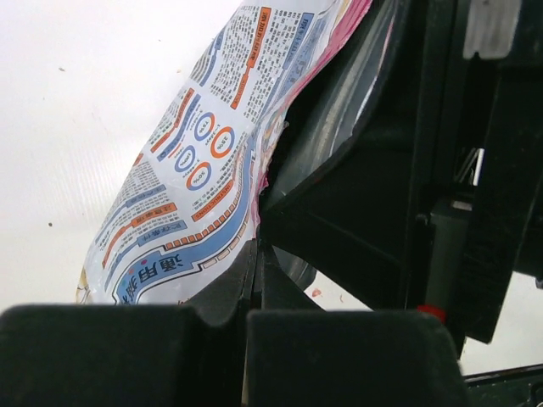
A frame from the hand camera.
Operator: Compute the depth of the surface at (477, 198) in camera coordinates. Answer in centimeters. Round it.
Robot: The surface at (477, 198) sits about 7cm away.
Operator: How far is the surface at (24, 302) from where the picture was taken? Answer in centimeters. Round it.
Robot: I'd say 46cm.
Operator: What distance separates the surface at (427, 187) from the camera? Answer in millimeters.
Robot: Estimated at 84mm.
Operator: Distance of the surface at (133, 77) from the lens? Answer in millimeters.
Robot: 412mm from the camera.
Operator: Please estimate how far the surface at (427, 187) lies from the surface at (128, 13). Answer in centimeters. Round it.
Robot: My estimate is 45cm.
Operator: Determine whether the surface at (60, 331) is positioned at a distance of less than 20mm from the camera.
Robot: no
